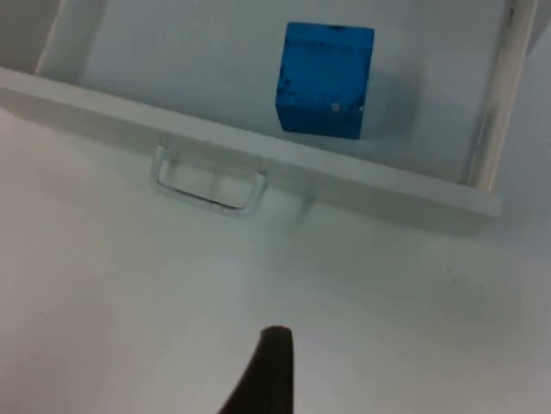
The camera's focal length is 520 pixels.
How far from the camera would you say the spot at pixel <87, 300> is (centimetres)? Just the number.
34.5
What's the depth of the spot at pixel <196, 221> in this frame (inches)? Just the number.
13.8
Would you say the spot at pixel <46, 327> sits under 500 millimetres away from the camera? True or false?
true
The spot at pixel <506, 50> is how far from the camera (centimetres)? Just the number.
34.0
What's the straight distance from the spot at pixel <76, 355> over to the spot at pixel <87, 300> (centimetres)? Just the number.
3.5
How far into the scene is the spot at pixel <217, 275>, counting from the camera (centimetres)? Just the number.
34.0
